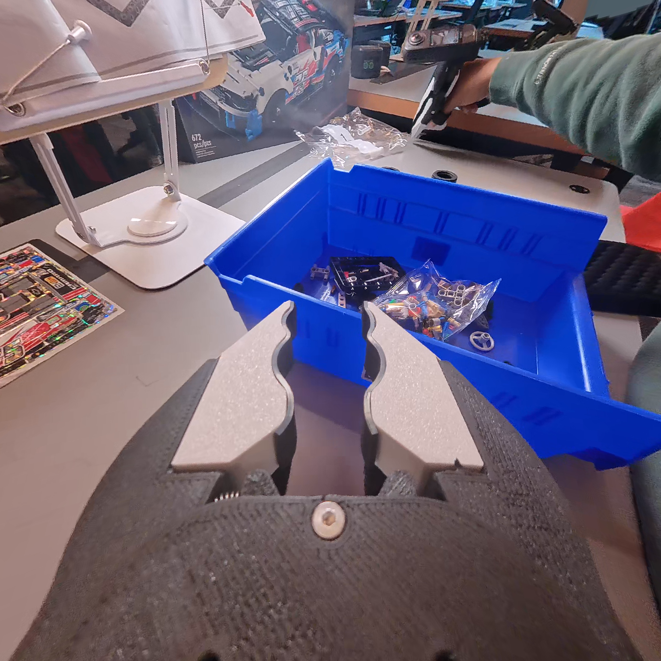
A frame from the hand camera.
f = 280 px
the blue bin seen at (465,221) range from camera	296 mm.
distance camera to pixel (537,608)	41 mm.
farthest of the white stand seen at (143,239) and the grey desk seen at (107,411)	The white stand.
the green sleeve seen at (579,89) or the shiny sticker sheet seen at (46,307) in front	The shiny sticker sheet.
